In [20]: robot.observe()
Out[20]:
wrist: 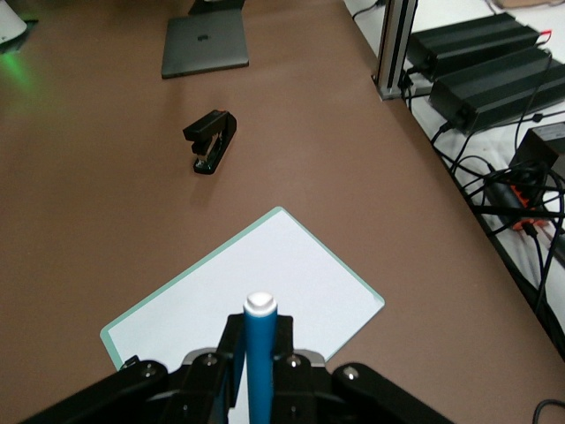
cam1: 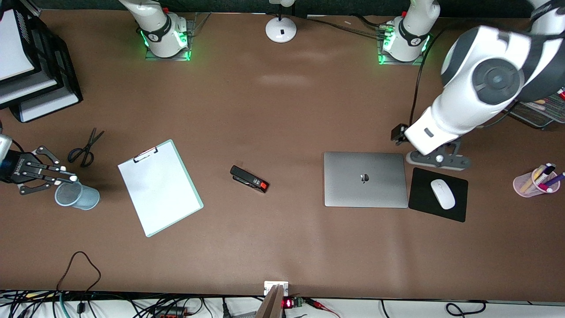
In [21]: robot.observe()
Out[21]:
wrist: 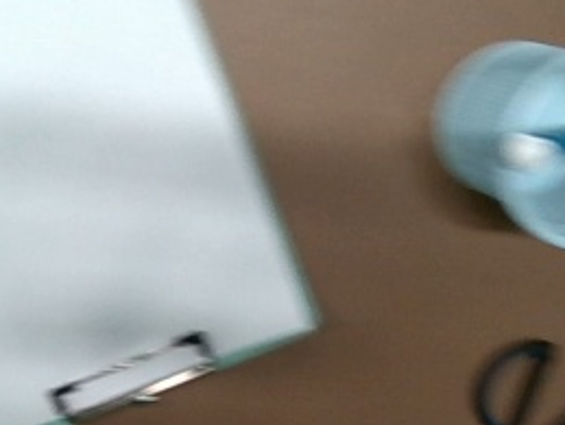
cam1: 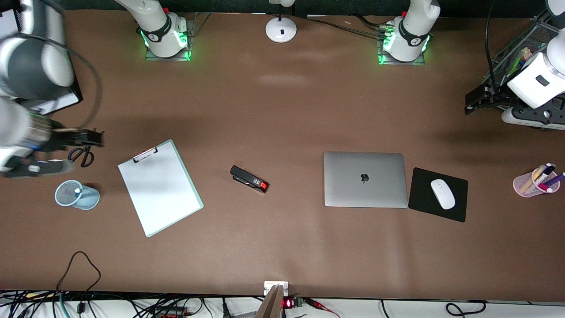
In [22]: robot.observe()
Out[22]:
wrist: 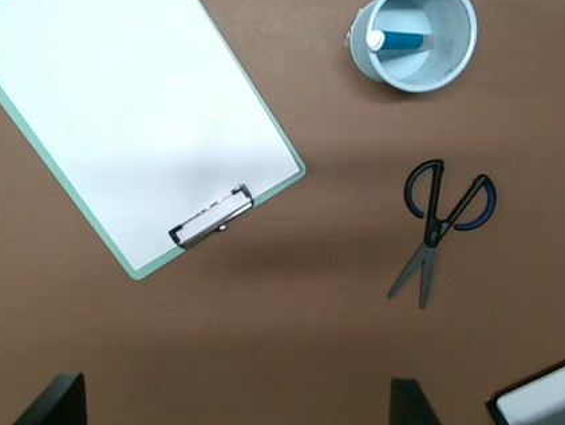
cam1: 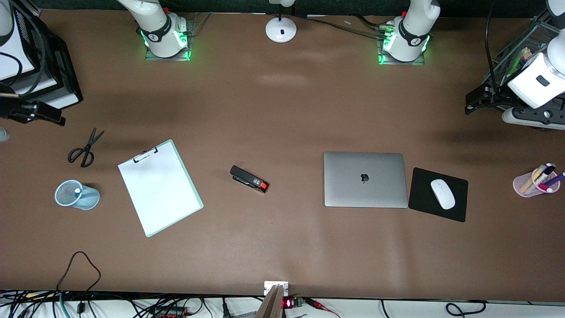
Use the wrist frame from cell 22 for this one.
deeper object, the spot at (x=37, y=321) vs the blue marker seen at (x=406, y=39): The spot at (x=37, y=321).
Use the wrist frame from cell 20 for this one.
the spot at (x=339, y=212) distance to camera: 53.8 cm.
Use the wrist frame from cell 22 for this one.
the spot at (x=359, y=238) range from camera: 55.5 cm.
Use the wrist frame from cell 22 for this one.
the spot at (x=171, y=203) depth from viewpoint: 53.9 cm.
